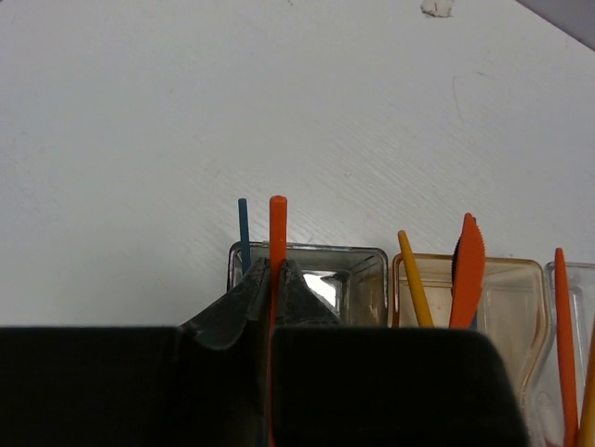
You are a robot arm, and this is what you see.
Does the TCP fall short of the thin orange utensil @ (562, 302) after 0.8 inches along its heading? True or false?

False.

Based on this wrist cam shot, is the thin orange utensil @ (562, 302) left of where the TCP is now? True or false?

False.

